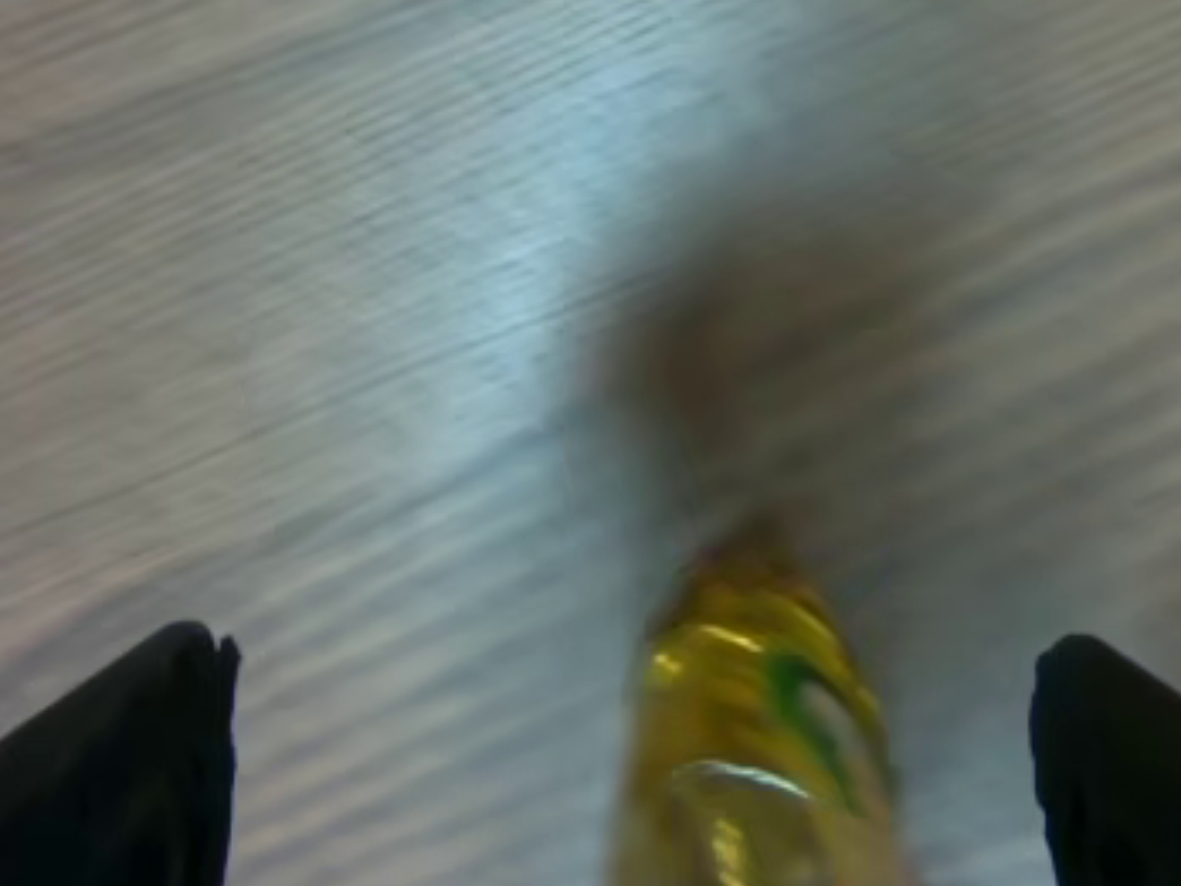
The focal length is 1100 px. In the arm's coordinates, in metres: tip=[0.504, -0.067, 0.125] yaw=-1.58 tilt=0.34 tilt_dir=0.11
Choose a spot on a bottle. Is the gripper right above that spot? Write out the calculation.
Bottle: pixel (758, 758)
Where the gripper would land: (691, 402)
Gap right in the picture: about 0.011 m
Gap up in the picture: about -0.047 m
Picture right, in the arm's axes = (cos(yaw), sin(yaw)) = (cos(-1.58), sin(-1.58)) = (-0.009, -1.000)
Picture up, in the arm's axes = (-sin(yaw), cos(yaw)) = (1.000, -0.009)
Move = gap right * picture right + gap up * picture up = 0.011 * (-0.009, -1.000) + (-0.047) * (1.000, -0.009) = (-0.047, -0.011) m
Target = tip + move = (0.504, -0.067) + (-0.047, -0.011) = (0.457, -0.078) m
Distance to move = sqrt((-0.047)^2 + (-0.011)^2) = 0.048 m
Lined up (within 0.02 m)? 0.048 >= 0.02, so no
